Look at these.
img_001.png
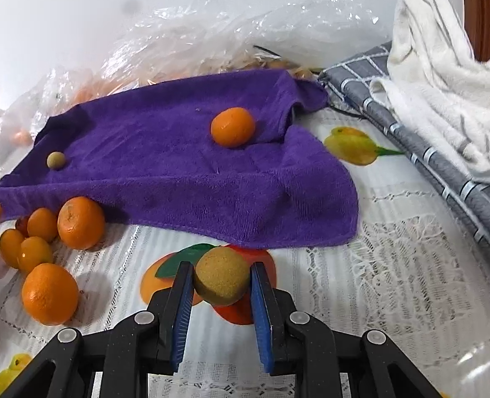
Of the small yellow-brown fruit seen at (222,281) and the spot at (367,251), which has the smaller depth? the small yellow-brown fruit seen at (222,281)
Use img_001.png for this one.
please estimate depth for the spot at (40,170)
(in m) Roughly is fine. 0.26 m
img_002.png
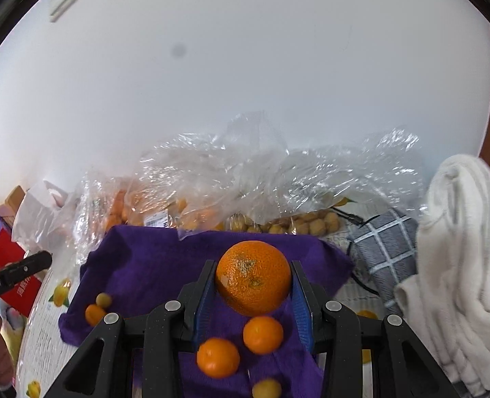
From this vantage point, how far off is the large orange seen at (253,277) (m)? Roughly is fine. 0.10 m
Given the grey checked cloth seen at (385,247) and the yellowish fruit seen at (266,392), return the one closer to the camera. the yellowish fruit
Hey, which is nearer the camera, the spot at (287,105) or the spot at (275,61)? the spot at (275,61)
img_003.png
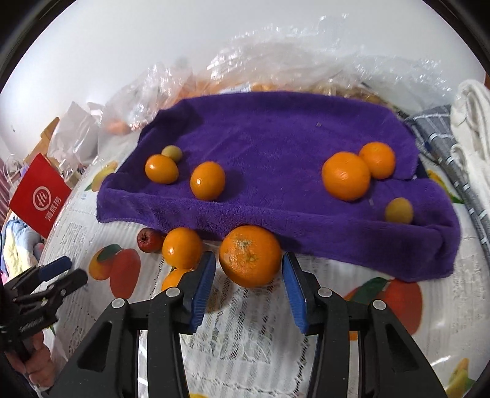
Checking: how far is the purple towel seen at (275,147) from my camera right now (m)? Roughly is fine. 0.20 m
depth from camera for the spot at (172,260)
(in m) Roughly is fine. 0.12 m
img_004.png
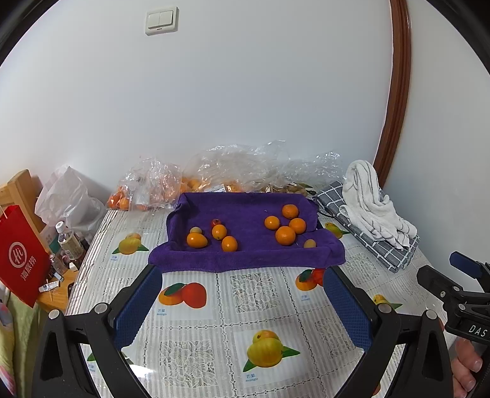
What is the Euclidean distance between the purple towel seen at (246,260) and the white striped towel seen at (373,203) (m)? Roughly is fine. 0.35 m
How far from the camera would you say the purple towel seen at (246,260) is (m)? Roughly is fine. 0.34 m
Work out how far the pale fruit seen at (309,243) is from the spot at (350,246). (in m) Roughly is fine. 0.13 m
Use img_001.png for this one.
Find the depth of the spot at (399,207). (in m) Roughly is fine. 0.16 m
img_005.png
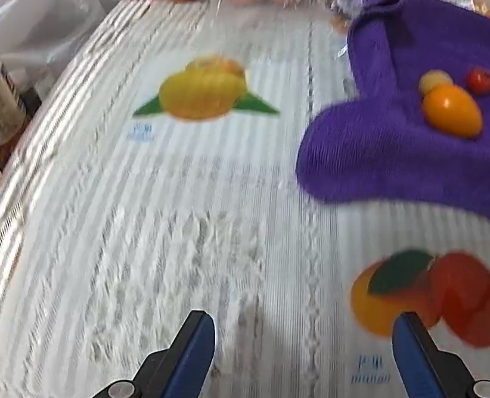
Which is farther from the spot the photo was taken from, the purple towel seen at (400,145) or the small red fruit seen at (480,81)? the small red fruit
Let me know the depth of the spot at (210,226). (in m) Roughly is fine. 0.17 m
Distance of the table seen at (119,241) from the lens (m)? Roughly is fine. 0.17 m
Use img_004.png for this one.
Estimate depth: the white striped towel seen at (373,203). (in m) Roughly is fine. 0.43 m
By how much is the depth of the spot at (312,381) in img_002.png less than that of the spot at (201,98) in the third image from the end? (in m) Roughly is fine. 0.14 m
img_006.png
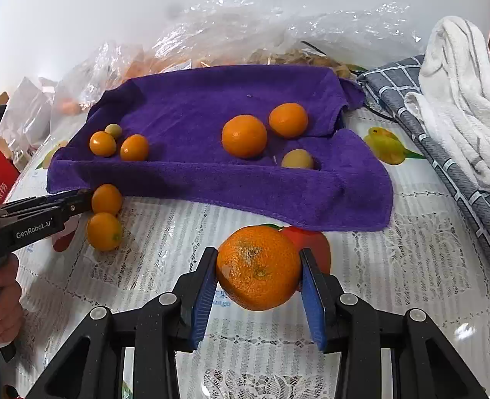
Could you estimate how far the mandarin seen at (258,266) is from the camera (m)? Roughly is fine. 0.10 m
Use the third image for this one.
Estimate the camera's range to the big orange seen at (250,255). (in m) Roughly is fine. 0.11 m
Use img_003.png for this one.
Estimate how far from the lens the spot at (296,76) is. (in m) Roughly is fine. 0.23 m
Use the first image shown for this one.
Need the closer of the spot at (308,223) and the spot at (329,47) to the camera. the spot at (308,223)
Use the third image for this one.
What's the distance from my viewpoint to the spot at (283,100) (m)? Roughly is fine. 0.23 m
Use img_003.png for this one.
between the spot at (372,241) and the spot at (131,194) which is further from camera the spot at (131,194)
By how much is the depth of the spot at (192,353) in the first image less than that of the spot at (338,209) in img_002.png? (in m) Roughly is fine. 0.19 m
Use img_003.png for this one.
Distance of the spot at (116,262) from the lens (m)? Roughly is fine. 0.15 m
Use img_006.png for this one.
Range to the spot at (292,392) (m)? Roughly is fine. 0.11 m
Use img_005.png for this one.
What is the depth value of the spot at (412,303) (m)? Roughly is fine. 0.15 m
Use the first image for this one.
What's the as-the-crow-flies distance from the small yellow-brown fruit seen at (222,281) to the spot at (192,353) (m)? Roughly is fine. 0.05 m
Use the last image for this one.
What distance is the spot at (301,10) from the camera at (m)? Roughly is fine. 0.26 m
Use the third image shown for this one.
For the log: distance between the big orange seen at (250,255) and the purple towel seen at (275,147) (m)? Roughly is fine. 0.14 m
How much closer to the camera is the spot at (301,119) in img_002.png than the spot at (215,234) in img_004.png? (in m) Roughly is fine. 0.12 m
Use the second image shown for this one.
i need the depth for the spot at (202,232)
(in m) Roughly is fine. 0.27 m
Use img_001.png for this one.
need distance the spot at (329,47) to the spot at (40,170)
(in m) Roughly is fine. 0.42 m
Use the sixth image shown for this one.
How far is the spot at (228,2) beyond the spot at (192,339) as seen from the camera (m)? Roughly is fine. 0.22 m
